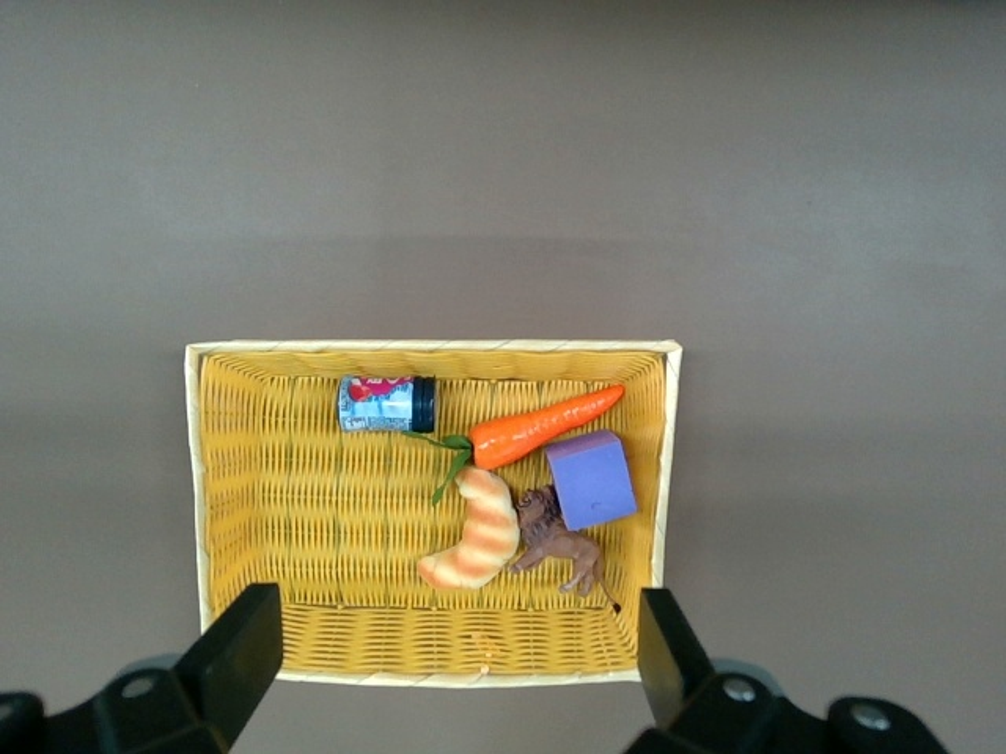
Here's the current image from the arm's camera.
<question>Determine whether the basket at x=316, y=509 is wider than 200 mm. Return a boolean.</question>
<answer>true</answer>
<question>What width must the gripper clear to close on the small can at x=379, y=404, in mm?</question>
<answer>41 mm wide.</answer>
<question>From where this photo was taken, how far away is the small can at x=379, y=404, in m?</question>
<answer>Around 0.497 m.</answer>
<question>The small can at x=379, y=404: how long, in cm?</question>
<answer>About 8.0 cm, I think.</answer>
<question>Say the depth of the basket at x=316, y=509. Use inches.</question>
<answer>21.8 in from the camera.</answer>
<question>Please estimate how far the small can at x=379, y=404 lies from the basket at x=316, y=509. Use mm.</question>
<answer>The distance is about 134 mm.</answer>
